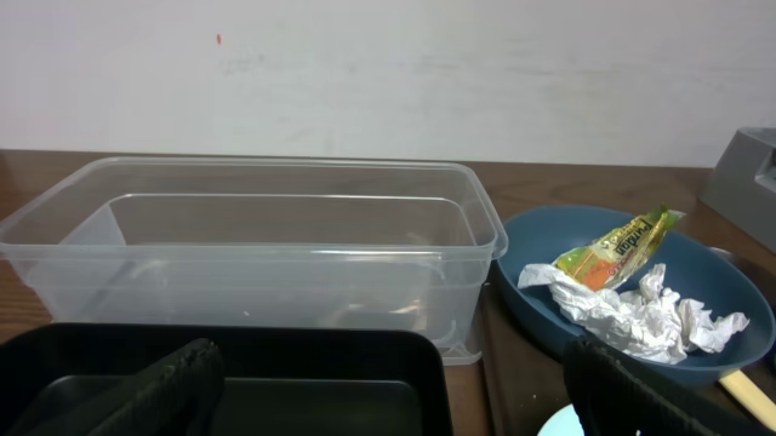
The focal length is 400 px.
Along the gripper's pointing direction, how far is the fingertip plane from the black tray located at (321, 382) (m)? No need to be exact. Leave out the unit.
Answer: 0.12
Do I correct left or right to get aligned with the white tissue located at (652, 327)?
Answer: right
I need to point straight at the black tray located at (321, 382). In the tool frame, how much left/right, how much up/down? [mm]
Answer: left: 47, down: 148
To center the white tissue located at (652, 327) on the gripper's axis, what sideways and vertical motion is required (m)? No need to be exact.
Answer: right: 0.19, down: 0.12
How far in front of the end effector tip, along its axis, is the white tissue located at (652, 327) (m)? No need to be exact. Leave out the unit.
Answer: 0.15
